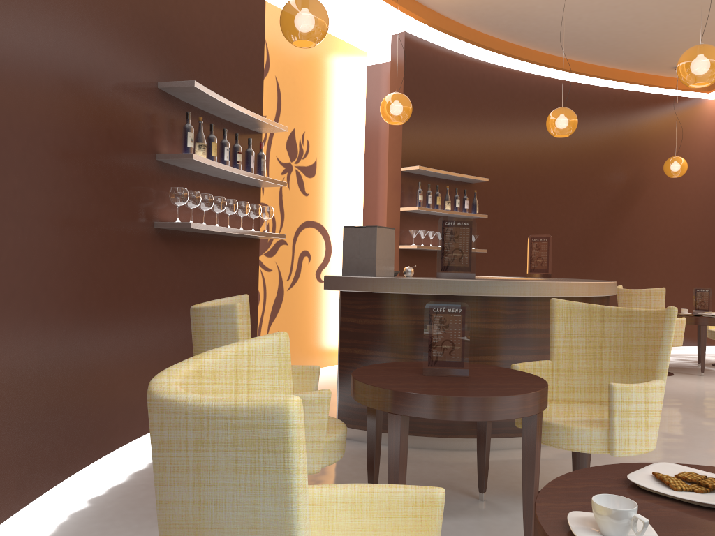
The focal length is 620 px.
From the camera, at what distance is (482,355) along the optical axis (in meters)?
3.94

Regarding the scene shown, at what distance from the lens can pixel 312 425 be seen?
2393 millimetres

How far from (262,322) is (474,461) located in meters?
3.08

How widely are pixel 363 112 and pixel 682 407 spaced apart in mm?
4703

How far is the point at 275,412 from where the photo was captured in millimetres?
685

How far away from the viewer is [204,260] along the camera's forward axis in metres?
4.44

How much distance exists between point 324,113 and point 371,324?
364 centimetres

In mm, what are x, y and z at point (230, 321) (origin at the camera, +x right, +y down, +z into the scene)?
(-480, 201, 2332)

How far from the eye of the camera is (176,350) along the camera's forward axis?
4131 millimetres

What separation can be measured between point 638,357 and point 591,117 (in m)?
6.39

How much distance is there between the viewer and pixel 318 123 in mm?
6894

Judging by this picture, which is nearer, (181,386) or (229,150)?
(181,386)

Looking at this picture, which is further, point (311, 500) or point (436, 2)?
point (436, 2)

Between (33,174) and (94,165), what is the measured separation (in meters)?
0.55

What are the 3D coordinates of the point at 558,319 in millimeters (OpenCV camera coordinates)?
(1112, 287, 3419)

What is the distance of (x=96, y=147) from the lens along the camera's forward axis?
3.20 m

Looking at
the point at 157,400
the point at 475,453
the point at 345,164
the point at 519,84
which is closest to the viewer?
the point at 157,400

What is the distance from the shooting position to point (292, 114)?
656 cm

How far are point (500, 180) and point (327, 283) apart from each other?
453 centimetres

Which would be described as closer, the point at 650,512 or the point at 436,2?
the point at 650,512

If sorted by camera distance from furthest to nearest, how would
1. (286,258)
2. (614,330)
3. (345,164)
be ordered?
(345,164) > (286,258) > (614,330)

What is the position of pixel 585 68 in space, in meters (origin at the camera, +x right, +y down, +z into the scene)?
(3.09, -2.70, 8.38)

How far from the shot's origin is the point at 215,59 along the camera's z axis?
4.51m
